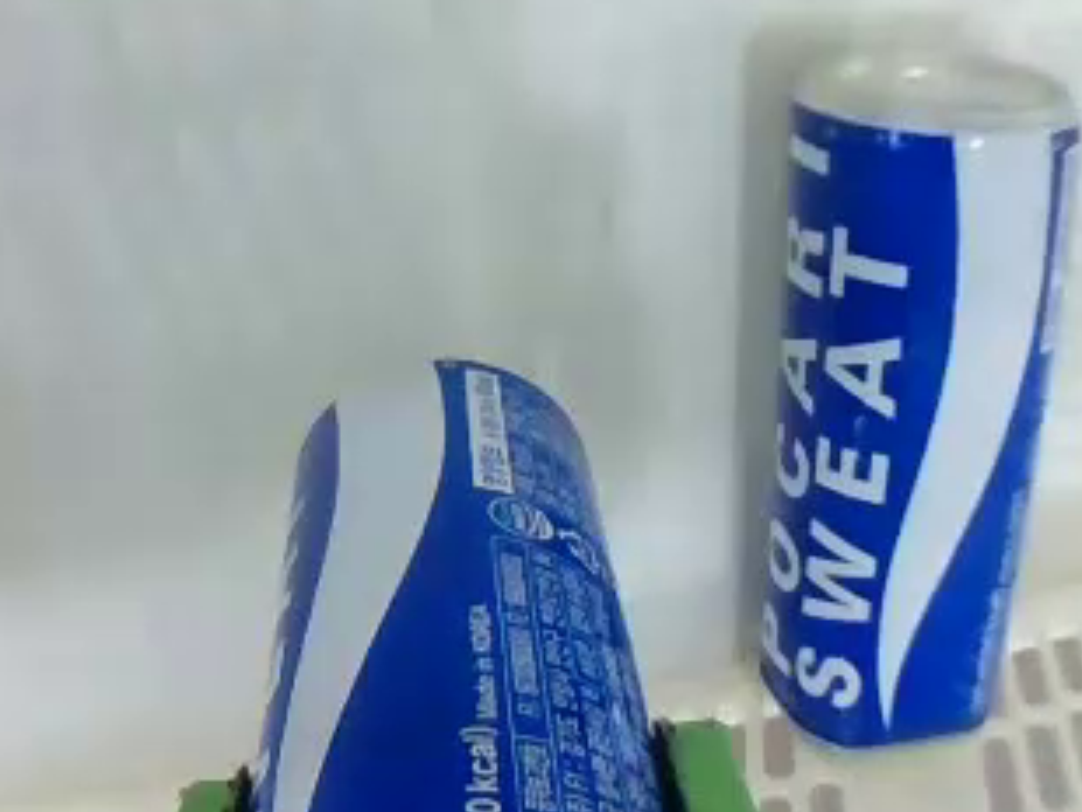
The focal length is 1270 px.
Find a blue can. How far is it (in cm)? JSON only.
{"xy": [460, 771], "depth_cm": 11.9}
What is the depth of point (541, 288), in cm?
24.6
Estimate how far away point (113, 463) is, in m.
0.249
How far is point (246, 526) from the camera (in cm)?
25.9
